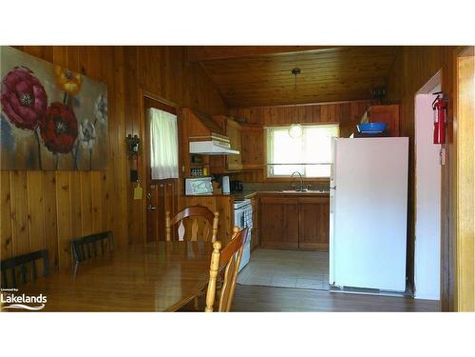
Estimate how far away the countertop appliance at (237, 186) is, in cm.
551.6
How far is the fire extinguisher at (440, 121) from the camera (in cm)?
219.3
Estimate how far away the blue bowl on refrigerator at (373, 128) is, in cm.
337.7
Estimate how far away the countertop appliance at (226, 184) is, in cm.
507.4
